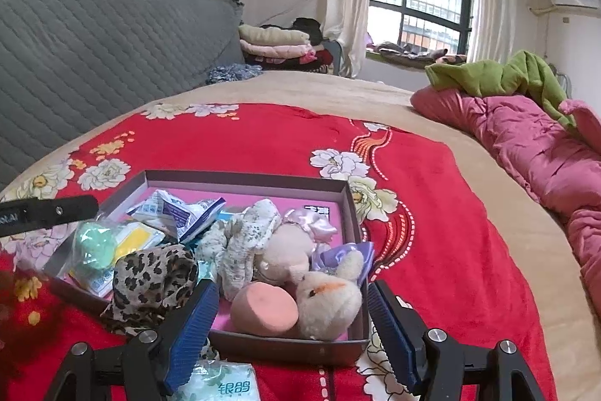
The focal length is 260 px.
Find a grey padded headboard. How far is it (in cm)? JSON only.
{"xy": [104, 61], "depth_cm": 56.9}
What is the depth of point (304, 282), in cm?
17.7
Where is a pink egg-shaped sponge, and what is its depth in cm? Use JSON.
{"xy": [263, 311], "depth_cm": 15.1}
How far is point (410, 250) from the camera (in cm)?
27.2
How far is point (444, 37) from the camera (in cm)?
249.7
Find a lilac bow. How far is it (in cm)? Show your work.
Location: (310, 221)
Opposite edges: (288, 211), (332, 236)
Size in pixels = √((332 - 288)² + (236 - 211)²) = 51 px
Physical size ≈ 5.0 cm
Distance = focal length × physical size / size in pixels = 260 × 5.0 / 51 = 25.5 cm
